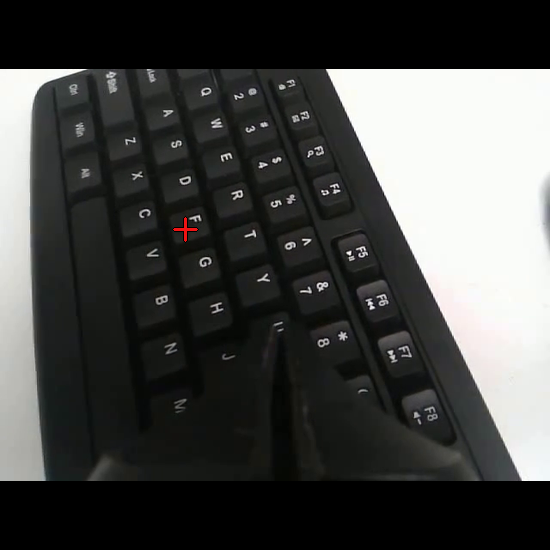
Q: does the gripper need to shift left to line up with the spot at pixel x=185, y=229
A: yes
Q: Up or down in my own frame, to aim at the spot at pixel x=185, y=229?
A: Go up to aim at the spot at pixel x=185, y=229.
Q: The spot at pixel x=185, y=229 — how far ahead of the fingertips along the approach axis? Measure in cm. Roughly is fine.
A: Around 6 cm forward.
